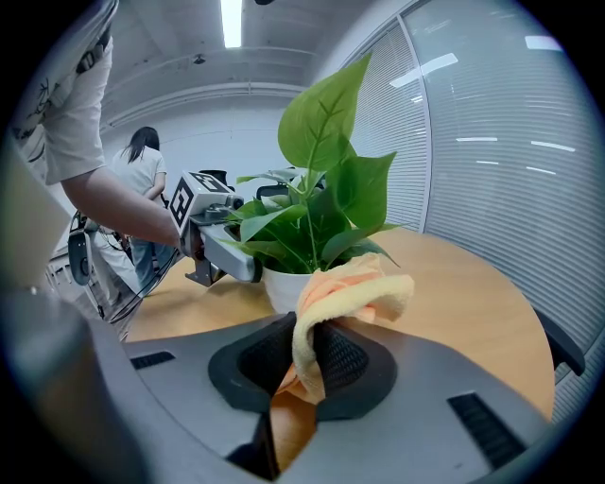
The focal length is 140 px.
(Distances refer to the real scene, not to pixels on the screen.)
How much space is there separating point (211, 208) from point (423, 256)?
0.52m

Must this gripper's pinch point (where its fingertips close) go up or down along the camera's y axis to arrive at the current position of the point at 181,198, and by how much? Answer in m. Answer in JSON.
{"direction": "up", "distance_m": 0.112}

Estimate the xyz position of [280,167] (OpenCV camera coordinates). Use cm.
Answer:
(-47.1, -138.9, 246.7)

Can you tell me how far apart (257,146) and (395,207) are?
2.53 metres

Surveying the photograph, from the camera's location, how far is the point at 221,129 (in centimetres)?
198.4

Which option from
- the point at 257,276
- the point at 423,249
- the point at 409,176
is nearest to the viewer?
the point at 257,276

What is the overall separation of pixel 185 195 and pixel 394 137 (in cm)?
117.6

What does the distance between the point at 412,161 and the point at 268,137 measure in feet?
8.24

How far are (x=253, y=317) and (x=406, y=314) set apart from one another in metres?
0.23

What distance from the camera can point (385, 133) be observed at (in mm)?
816

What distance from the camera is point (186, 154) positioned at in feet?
6.33

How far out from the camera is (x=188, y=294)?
0.22 metres

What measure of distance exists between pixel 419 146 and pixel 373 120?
0.50m

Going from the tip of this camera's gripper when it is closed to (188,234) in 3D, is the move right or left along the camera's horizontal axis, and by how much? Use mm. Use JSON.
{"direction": "left", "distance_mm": 140}

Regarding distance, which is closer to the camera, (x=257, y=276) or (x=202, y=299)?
(x=257, y=276)

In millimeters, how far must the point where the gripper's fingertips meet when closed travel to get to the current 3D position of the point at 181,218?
184

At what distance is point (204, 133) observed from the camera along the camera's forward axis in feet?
6.29

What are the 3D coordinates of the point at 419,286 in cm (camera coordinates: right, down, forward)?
(22.3, 8.8, 23.0)

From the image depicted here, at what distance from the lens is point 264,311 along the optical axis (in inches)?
7.76

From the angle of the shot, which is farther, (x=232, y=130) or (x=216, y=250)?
(x=232, y=130)

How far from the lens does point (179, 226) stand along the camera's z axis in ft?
0.51

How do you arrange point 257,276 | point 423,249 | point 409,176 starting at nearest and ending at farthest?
1. point 257,276
2. point 423,249
3. point 409,176

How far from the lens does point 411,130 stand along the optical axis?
2.047 ft

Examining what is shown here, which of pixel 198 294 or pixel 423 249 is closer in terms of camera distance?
pixel 198 294

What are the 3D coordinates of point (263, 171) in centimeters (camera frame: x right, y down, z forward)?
(-77.9, -130.2, 241.9)

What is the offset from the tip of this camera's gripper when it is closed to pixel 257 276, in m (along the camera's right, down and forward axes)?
(-0.038, -0.021, 0.023)

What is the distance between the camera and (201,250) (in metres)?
0.17
